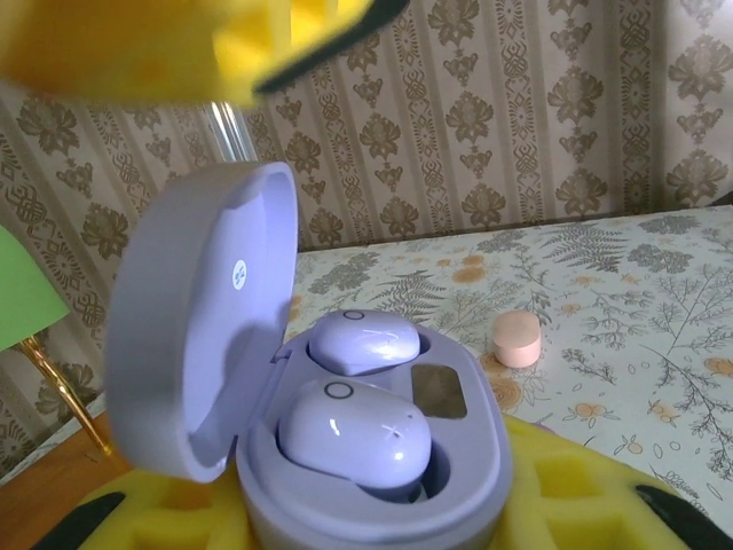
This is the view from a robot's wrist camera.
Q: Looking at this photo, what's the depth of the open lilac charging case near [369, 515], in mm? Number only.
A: 50
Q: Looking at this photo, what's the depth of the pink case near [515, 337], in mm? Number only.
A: 375
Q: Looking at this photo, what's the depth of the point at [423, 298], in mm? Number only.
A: 530
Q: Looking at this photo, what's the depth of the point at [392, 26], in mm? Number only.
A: 621
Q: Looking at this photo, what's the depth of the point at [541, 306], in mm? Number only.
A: 450
